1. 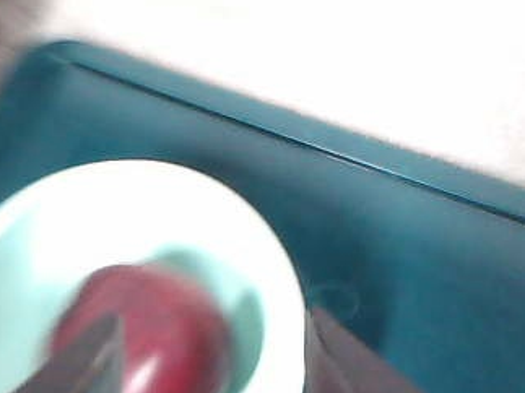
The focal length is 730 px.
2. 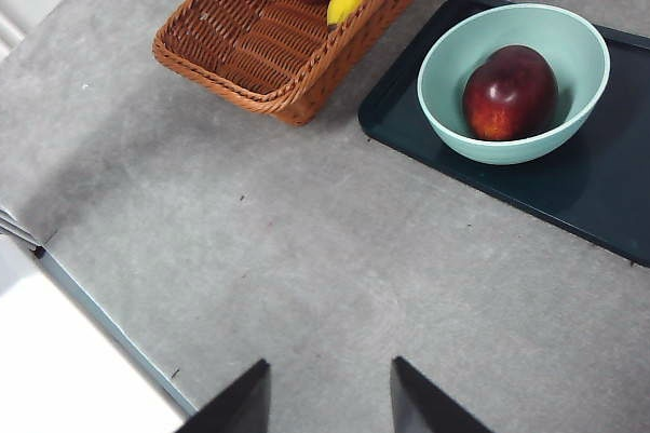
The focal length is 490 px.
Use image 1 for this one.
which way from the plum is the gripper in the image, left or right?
right
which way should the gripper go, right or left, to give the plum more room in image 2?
left
